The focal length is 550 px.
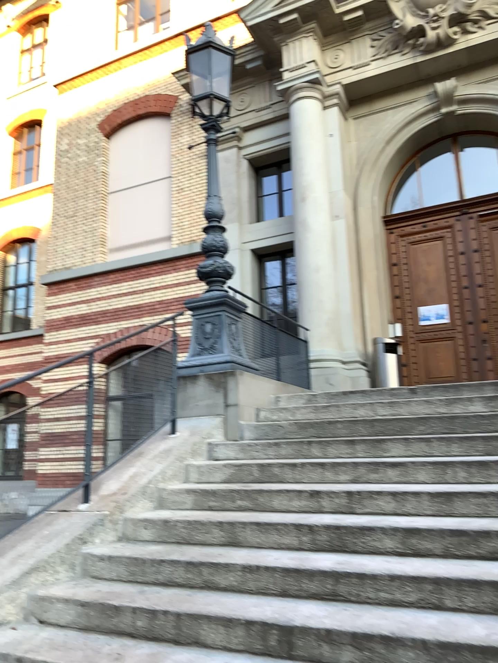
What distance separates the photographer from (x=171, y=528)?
10.6 ft

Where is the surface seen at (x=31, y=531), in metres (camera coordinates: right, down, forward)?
(-1.24, 1.18, 3.15)

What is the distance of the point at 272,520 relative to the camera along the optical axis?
10.0 ft

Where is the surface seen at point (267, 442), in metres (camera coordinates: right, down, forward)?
(0.14, 0.89, 4.14)

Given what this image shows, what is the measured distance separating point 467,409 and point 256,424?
1624mm

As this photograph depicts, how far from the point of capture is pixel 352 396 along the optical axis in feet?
16.4

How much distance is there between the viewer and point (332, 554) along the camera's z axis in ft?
8.96

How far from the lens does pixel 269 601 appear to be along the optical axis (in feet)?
8.00

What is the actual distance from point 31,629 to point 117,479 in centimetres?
125

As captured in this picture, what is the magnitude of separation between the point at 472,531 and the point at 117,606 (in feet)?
5.50

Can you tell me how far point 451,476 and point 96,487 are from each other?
2206 mm

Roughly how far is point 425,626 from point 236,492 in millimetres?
1562

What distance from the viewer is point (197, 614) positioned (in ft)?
7.85

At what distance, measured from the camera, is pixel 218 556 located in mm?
2807

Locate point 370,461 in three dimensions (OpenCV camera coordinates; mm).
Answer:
(783, 871, 3518)

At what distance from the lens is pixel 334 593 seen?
239 cm

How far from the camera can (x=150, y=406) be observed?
412 centimetres
